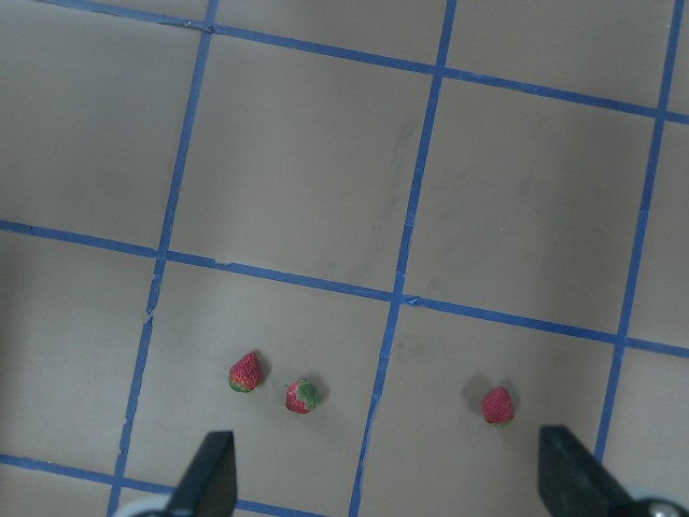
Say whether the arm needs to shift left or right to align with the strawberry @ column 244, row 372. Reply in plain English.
It's left for the strawberry @ column 244, row 372.
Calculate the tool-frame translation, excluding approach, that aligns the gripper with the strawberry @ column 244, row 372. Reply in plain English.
Shift 116 mm to the left and 87 mm down.
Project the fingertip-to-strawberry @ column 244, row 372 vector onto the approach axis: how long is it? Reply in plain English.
I'd say 326 mm.
